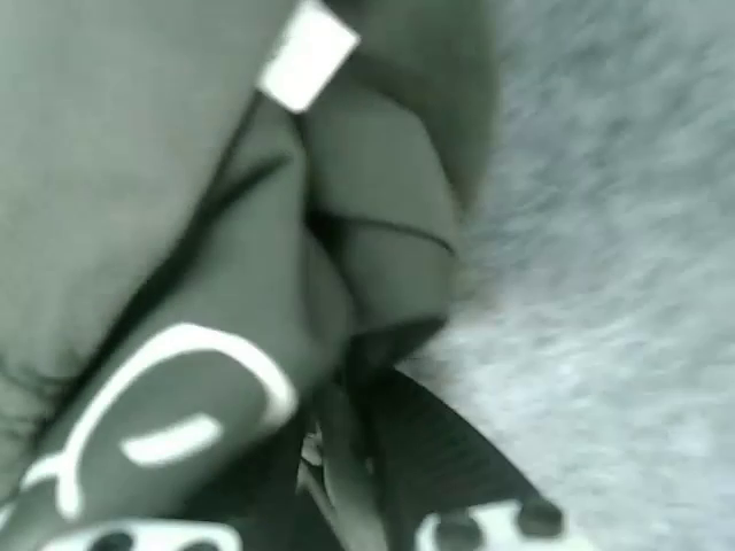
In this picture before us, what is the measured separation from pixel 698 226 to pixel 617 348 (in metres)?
0.035

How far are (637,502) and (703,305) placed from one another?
0.063 m

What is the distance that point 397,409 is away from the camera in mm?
110

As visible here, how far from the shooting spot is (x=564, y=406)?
0.141 metres

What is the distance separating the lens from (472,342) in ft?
0.435

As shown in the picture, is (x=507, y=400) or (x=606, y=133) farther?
(x=507, y=400)

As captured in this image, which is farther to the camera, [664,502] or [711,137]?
[664,502]

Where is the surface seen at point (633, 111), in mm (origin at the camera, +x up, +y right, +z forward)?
(35, 57, 111)

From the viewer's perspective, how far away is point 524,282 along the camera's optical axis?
126 mm

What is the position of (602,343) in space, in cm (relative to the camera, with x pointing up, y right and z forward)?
(-1.7, 6.1, 13.3)

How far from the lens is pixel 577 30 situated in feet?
0.341

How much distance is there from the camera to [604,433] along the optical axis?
144mm

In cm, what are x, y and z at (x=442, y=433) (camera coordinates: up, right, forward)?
(-3.0, 1.5, 10.1)

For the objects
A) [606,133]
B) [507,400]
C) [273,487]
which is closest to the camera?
[273,487]

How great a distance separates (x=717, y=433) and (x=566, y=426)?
4.2 centimetres

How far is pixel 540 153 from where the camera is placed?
114mm

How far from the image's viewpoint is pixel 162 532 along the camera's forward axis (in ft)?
0.236

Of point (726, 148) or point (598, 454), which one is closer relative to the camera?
point (726, 148)

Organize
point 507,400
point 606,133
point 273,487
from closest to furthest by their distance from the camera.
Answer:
point 273,487, point 606,133, point 507,400

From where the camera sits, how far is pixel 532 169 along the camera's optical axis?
0.115 meters

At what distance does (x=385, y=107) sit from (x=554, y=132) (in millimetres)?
39

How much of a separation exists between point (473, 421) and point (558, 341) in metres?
0.032

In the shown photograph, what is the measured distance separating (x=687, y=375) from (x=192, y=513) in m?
0.125
